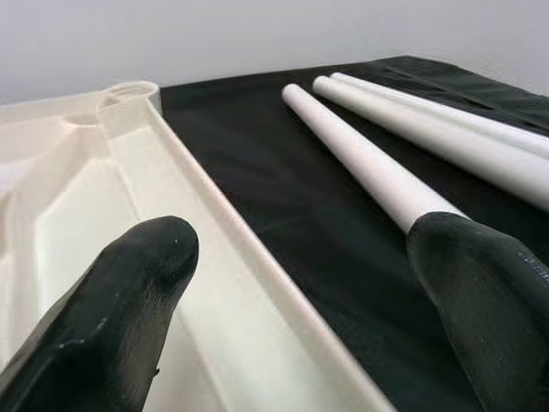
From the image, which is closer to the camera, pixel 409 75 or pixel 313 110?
pixel 313 110

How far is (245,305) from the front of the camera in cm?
18.0

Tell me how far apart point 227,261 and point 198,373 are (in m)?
0.065

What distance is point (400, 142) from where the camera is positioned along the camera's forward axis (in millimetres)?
358

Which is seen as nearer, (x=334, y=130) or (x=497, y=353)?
(x=497, y=353)

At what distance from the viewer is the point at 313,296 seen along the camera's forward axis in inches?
7.73

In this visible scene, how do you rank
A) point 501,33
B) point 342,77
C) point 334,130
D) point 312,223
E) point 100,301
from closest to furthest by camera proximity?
1. point 100,301
2. point 312,223
3. point 334,130
4. point 342,77
5. point 501,33

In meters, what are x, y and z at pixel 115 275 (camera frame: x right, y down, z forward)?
(-0.029, 0.013, 0.066)

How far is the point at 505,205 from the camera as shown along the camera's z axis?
271mm

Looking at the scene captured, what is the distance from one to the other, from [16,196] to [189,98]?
26.7 cm

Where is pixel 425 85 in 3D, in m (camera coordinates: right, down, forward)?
(0.217, -0.174, 0.528)

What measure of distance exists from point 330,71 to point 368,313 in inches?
19.28

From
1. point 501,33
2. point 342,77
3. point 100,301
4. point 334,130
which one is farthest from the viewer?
point 501,33

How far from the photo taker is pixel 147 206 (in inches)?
9.72

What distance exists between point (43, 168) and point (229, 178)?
0.149 m

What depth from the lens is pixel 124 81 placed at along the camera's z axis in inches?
18.32

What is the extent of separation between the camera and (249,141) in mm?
366

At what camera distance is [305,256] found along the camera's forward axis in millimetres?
225

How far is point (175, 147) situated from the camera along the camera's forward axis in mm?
295

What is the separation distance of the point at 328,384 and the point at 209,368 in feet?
0.165

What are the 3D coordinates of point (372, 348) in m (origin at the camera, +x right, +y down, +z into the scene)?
(0.045, 0.065, 0.169)

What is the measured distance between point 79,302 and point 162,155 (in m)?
0.260

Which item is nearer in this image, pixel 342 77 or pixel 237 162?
pixel 237 162
